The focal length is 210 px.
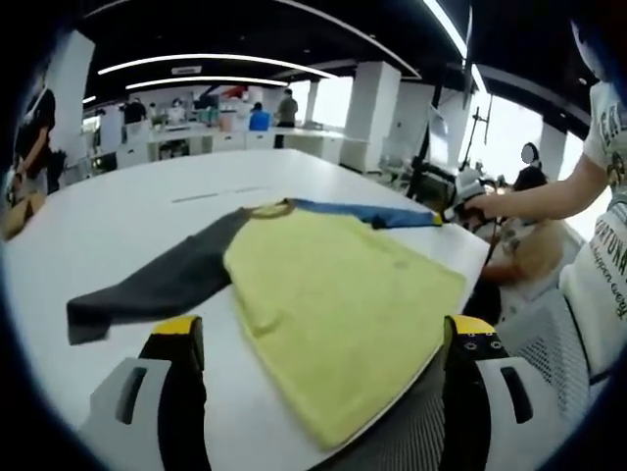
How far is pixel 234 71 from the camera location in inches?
168.91

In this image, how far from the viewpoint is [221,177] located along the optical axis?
2.062 feet

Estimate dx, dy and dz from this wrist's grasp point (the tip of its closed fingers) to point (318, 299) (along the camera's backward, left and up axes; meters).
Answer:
(-0.134, 0.002, -0.038)

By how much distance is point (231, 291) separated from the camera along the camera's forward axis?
0.245 meters

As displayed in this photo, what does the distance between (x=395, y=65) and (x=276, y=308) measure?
4.999 m

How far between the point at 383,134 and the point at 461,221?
4164 millimetres

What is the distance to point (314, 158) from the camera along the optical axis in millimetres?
1071

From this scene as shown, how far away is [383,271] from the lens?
33.1cm

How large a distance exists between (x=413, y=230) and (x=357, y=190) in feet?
0.859

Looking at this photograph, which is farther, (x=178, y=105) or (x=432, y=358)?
(x=178, y=105)

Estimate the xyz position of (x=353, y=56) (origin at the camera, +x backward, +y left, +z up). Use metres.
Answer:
(-3.378, -0.683, 3.880)

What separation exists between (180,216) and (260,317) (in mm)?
316

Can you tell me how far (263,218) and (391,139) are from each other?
15.118 feet

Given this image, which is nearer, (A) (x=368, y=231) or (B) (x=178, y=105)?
(A) (x=368, y=231)

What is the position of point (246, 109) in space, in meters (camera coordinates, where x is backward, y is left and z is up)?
(-2.168, 0.957, 1.528)

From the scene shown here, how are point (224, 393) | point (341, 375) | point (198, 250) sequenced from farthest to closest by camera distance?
point (198, 250), point (341, 375), point (224, 393)

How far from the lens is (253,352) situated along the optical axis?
0.586 ft

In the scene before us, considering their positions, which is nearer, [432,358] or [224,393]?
[224,393]

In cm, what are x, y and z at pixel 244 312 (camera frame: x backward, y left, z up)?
(-22.0, 9.2, -9.6)

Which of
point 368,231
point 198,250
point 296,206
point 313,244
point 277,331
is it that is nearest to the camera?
point 277,331

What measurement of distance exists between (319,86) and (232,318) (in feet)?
20.770

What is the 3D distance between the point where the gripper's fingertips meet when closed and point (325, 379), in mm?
103

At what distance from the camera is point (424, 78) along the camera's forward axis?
10.938ft

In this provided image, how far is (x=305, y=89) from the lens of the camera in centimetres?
514.5

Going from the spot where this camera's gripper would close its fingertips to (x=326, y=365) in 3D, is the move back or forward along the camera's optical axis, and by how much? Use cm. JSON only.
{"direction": "forward", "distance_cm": 5.6}

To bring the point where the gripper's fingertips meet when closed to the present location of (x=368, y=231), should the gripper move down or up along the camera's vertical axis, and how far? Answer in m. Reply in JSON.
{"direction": "up", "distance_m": 0.051}

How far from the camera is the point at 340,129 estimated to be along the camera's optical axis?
4.593 metres
